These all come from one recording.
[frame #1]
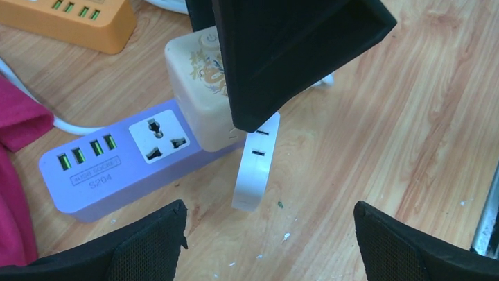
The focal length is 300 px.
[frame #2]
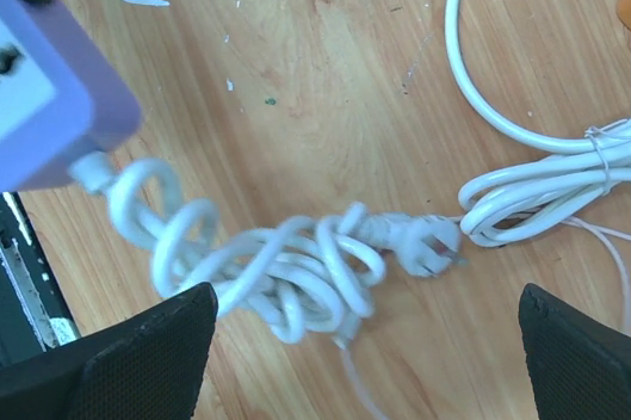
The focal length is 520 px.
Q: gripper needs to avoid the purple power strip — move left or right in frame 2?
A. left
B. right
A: B
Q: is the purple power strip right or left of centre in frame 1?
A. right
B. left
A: B
